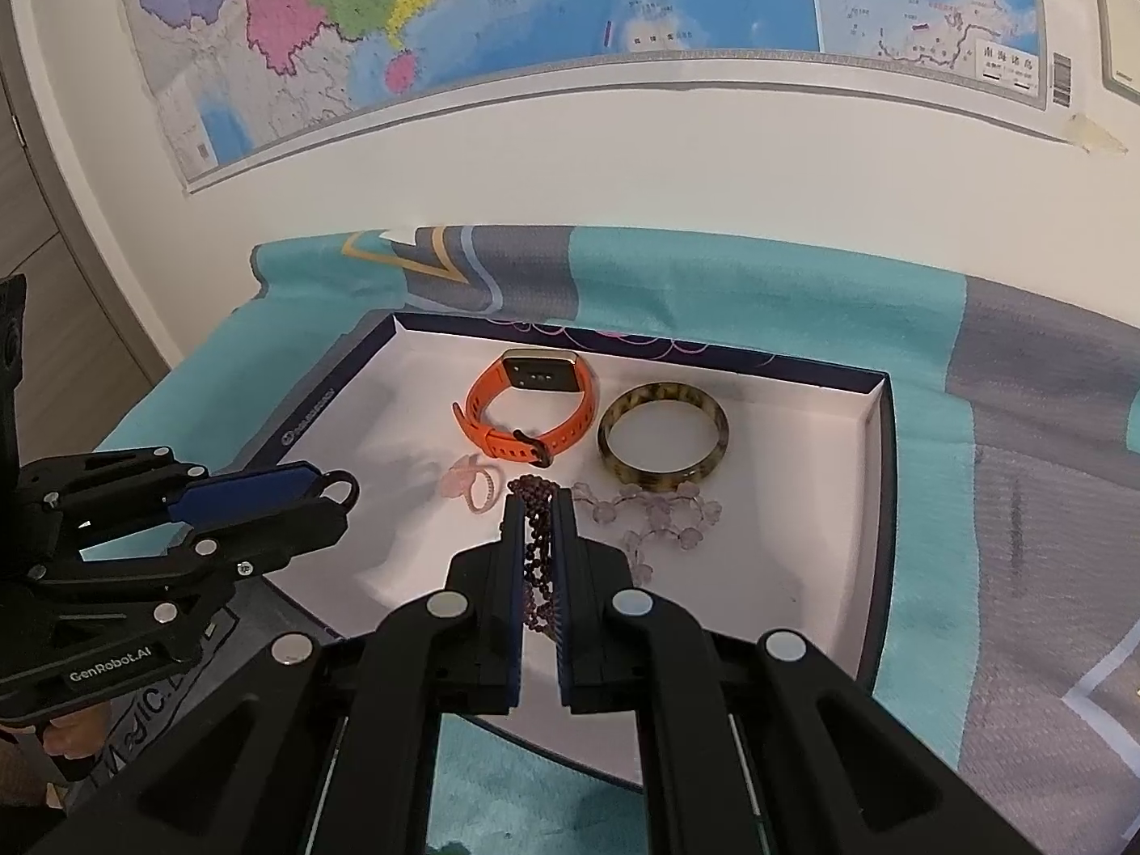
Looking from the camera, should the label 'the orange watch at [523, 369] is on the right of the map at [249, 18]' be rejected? No
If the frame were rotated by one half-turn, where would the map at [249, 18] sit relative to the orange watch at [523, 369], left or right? Right
